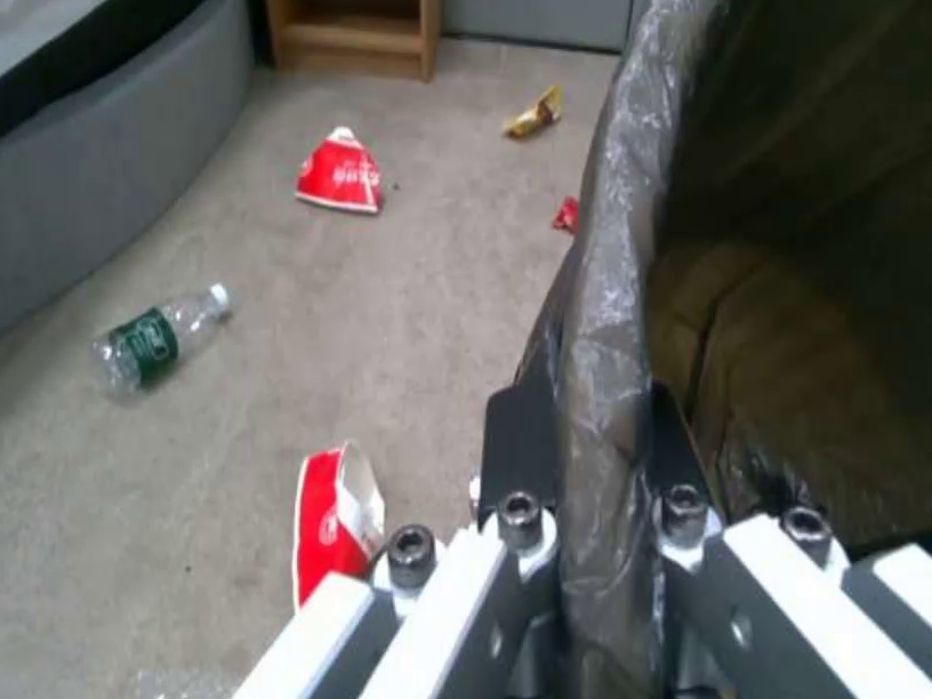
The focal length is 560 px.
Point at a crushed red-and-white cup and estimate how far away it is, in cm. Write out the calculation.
Location: (338, 177)
Edges: (304, 162), (379, 174)
Apparent size = √((379 - 304)² + (174 - 162)²) = 76 px
True size ≈ 14.3 cm
Depth = focal length × true size / apparent size = 560 × 14.3 / 76 = 105.4 cm
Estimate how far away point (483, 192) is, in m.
1.114
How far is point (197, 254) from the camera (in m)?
0.922
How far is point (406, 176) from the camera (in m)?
1.135
